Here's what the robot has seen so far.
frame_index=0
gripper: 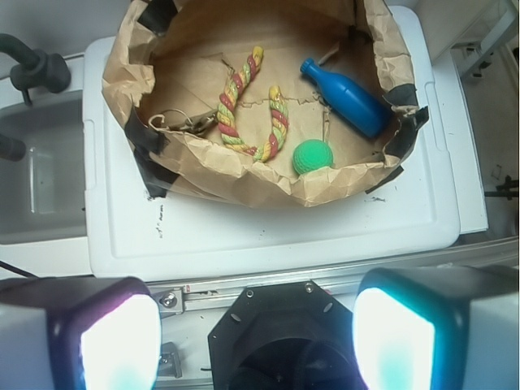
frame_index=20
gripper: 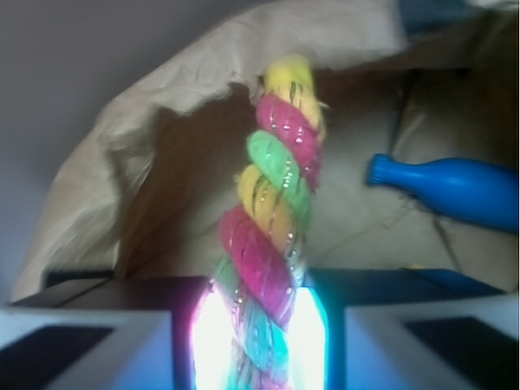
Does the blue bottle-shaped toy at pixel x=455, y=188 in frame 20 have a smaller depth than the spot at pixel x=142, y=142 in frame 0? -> yes
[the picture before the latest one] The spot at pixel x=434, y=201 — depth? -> about 0.288 meters
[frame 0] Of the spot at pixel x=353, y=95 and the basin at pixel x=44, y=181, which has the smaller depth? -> the spot at pixel x=353, y=95
